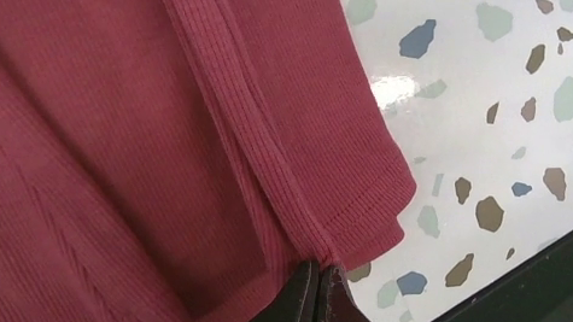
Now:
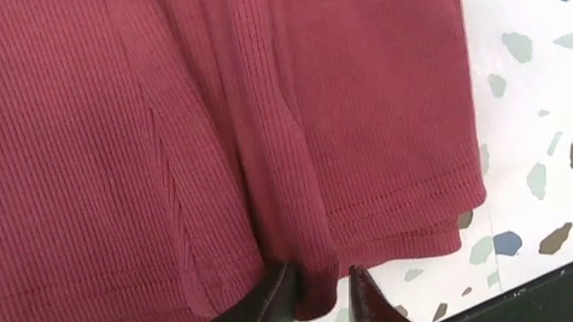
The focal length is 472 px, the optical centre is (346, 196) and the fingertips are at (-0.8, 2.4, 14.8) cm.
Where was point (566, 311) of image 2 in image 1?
out of view
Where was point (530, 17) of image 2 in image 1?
[387, 77]
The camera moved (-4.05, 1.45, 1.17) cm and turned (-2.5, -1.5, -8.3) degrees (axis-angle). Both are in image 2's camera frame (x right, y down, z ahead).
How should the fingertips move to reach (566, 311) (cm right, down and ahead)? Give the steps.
In image 1: out of view, so can't triangulate
Estimated depth ~ 22.8 cm
Right of the camera = (x - centre x) * depth / focal length = (566 - 346) * 22.8 / 472 = 10.6 cm
Down from the camera = (y - centre y) * depth / focal length = (311 - 196) * 22.8 / 472 = 5.6 cm
From the fingertips = (right, down, depth) - fingertips = (10.6, 5.6, 22.8) - (-0.8, 2.4, 14.8) = (11.4, 3.2, 8.0) cm
Between the fingers? no
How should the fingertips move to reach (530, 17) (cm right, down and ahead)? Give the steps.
In image 1: (387, 77)
Lens distortion: small
Corrected for the turn = (387, 77) rotated by (2.5, 1.5, 8.3) degrees = (419, 63)
Shift in x = 419 - 530 = -111 px
Pixels from centre = 419 - 346 = 73 px
Depth = (focal length * move right - pixels from centre * move ahead) / shift = (472 * (-4.05) - 73 * 1.17) / (-111) = (-1911.6 - 85.41) / (-111) = -1997.01 / (-111) = 18.0 cm
Right of the camera = (x - centre x) * depth / focal length = (530 - 346) * 18.0 / 472 = 7.0 cm
Down from the camera = (y - centre y) * depth / focal length = (17 - 196) * 18.0 / 472 = -6.8 cm
From the fingertips = (right, down, depth) - fingertips = (7.0, -6.8, 18.0) - (-0.8, 2.4, 14.8) = (7.8, -9.2, 3.2) cm
Between the fingers? no
